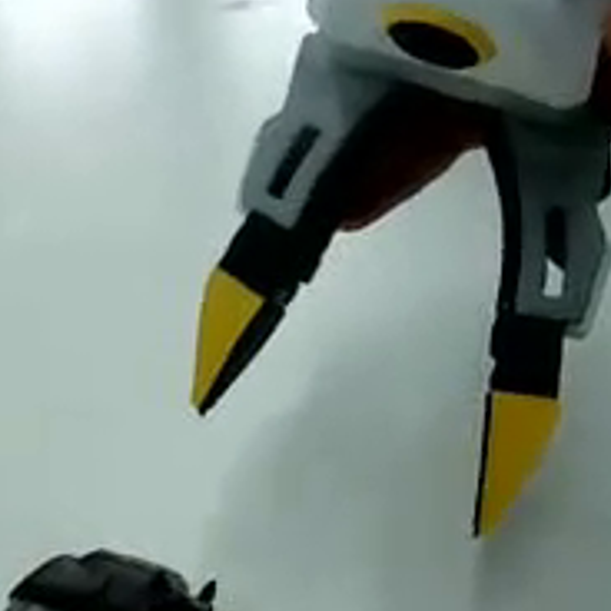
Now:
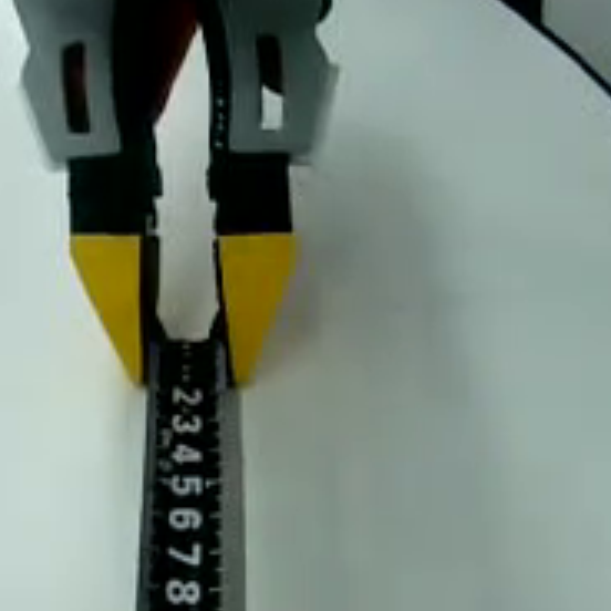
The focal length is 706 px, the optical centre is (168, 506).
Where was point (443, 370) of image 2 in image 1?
[455, 497]
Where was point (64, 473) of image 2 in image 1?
[150, 488]
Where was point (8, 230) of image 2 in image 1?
[171, 303]
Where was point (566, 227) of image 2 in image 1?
out of view
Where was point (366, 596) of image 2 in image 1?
out of view
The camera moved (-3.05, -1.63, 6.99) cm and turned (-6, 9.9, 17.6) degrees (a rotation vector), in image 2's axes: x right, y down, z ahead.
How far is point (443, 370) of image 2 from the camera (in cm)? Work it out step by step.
Match in image 1: (455, 497)
Lens distortion: too large to triangulate
Estimated depth ≈ 21.3 cm
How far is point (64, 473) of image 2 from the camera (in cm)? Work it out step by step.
Match in image 1: (150, 488)
Lens distortion: small
Without the rotation = (150, 488) rotated by (6, -9.9, -17.6) degrees = (11, 439)
Shift in x = 11 - 64 = -53 px
Pixels from centre = 11 - 168 = -157 px
Depth = (focal length · move right - pixels from centre · move ahead) / shift = (706 · (-3.05) - (-157) · 6.99) / (-53) = (-2153.3 - (-1097.43)) / (-53) = -1055.87 / (-53) = 19.9 cm
